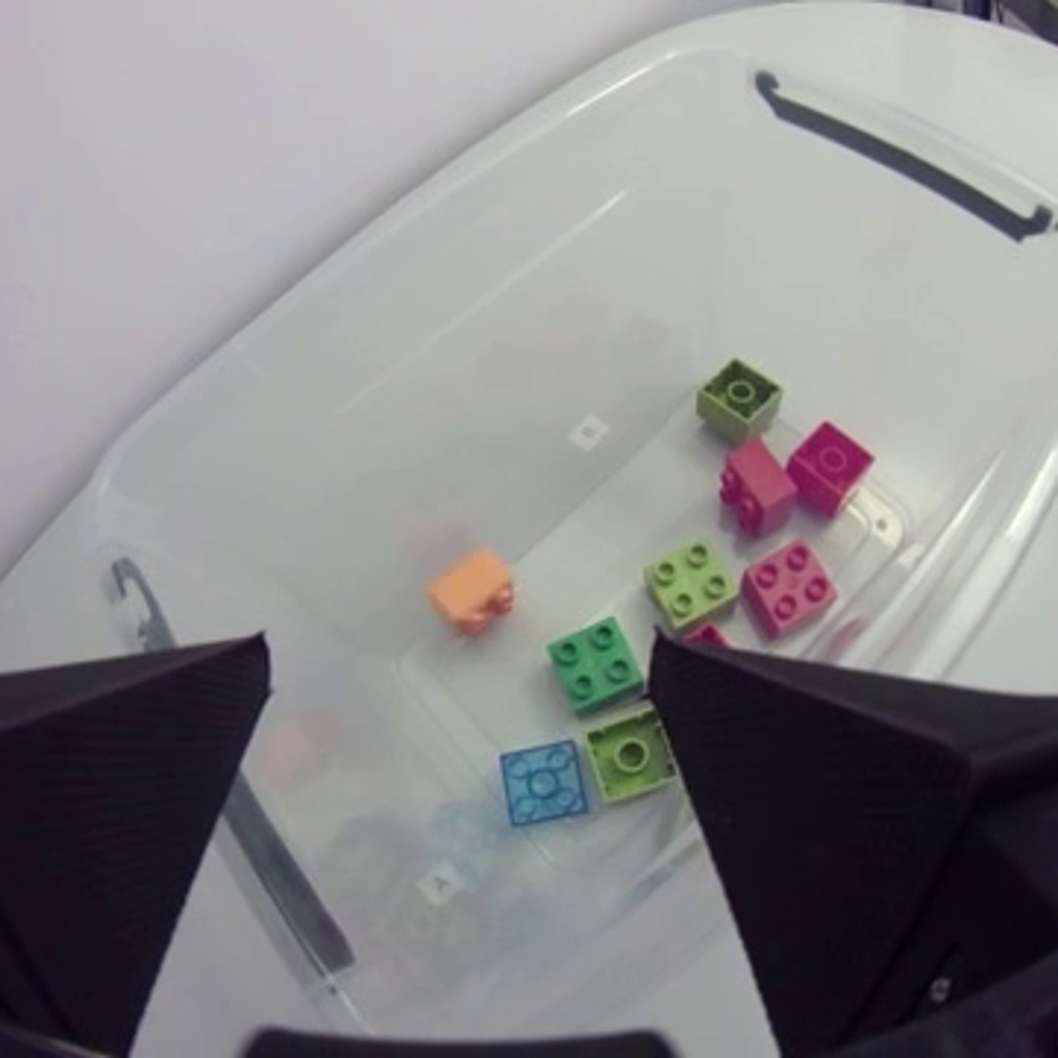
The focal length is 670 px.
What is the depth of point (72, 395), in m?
0.415
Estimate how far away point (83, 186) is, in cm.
33.9
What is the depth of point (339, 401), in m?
0.210
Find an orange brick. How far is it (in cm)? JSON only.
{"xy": [471, 589], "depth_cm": 27.9}
